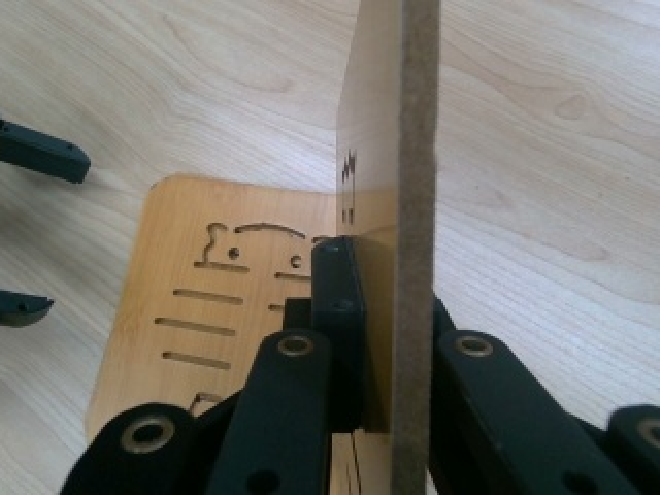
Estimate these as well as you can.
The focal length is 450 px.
[request] Tell me: point (168, 174) or point (605, 157), which is nearer the camera?
[reply] point (605, 157)
[request] depth from camera for point (333, 320)
(in centimeters) A rough figure will do. Say it as you would aloud.
[reply] eight centimetres
[request] I want to know how far point (248, 203) is from the camera. (in centimeters) A rough figure will do. Say it as you would aloud.
[reply] twenty-two centimetres
[request] What distance separates point (333, 320) from point (271, 312)? (in centimeters) A rough figure will do. Say it as you would aloud.
[reply] thirteen centimetres
[request] Depth estimate for point (496, 166), please. (in centimeters) A rough figure will do. Say it as you would aloud.
[reply] twenty-two centimetres
